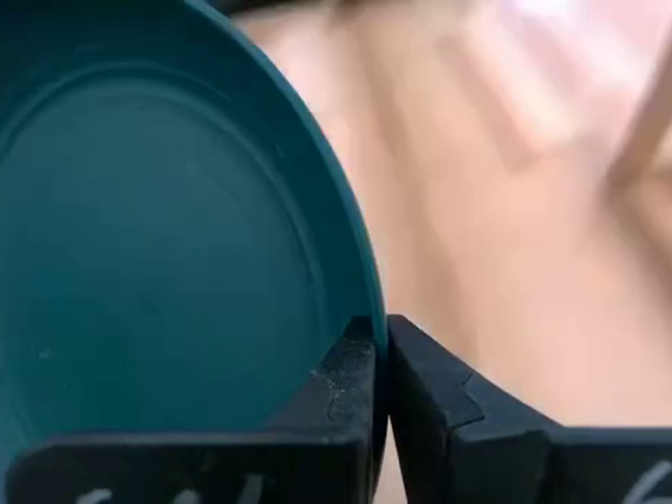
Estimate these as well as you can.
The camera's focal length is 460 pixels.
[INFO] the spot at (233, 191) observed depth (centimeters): 12.3
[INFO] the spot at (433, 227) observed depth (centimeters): 28.8
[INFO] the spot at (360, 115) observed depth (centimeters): 36.9
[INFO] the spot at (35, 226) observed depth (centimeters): 14.6
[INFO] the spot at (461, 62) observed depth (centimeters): 39.0
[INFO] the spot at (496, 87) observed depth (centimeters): 36.3
